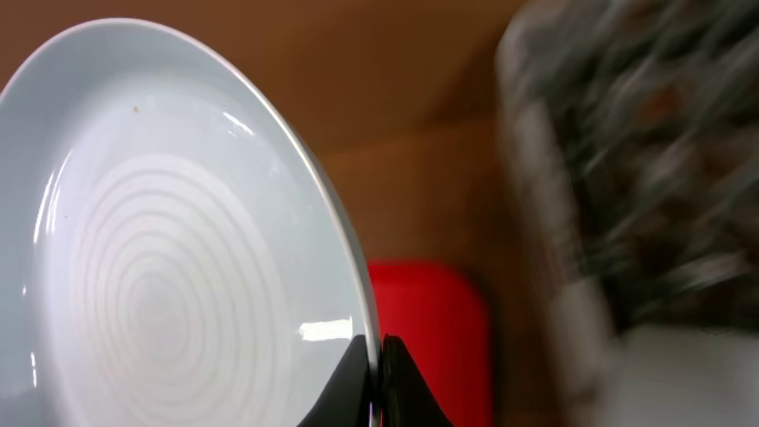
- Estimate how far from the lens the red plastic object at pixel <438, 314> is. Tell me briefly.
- The red plastic object at pixel <438, 314> is at a depth of 28.3 centimetres.
